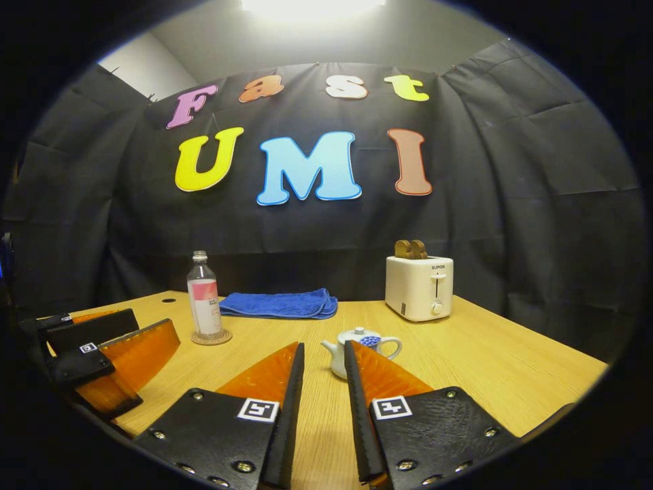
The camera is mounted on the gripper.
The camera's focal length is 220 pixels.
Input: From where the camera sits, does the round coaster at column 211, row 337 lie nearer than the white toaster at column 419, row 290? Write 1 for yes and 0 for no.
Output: 1
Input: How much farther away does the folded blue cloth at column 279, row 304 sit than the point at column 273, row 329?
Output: About 0.125 meters.
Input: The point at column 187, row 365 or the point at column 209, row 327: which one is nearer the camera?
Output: The point at column 187, row 365.
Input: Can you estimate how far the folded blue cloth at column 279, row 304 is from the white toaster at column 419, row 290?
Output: About 0.369 meters.
